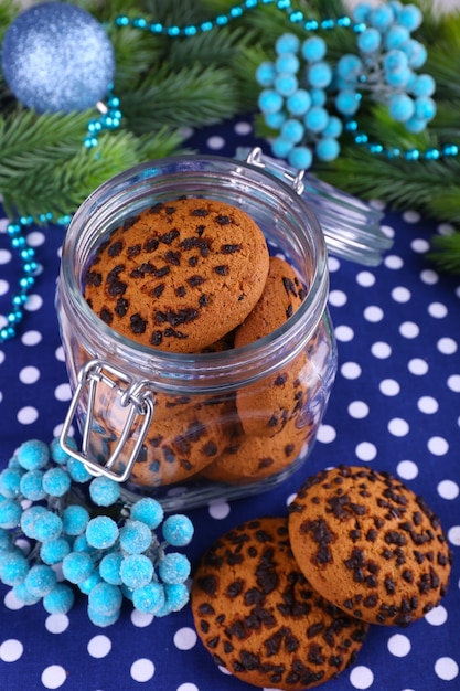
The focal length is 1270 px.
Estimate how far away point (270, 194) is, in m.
0.518
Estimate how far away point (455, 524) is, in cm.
54.0
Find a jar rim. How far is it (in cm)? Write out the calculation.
Pixel: (215, 359)
Edges: (70, 226), (321, 312)
Apparent size = sqrt((321 - 70)^2 + (312 - 226)^2) = 265 px
Physical size: about 9.8 cm
Distance from the camera = focal length * physical size / apparent size = 1270 * 9.8 / 265 = 47.0 cm
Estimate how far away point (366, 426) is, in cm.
56.3
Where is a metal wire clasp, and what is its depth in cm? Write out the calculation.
Pixel: (132, 421)
Edges: (106, 476), (111, 365)
Apparent size = sqrt((111 - 106)^2 + (476 - 365)^2) = 111 px
Physical size: about 4.0 cm
Distance from the camera = focal length * physical size / apparent size = 1270 * 4.0 / 111 = 45.8 cm
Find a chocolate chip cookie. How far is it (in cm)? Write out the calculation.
Pixel: (268, 613)
Edges: (211, 546), (328, 679)
Apparent size = sqrt((328 - 211)^2 + (679 - 546)^2) = 177 px
Physical size: about 6.7 cm
Distance from the camera = focal length * physical size / apparent size = 1270 * 6.7 / 177 = 48.1 cm
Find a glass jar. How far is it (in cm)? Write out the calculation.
Pixel: (212, 390)
Edges: (192, 506), (205, 158)
Apparent size = sqrt((205 - 192)^2 + (506 - 158)^2) = 348 px
Physical size: about 13.4 cm
Distance from the camera = focal length * physical size / apparent size = 1270 * 13.4 / 348 = 48.9 cm
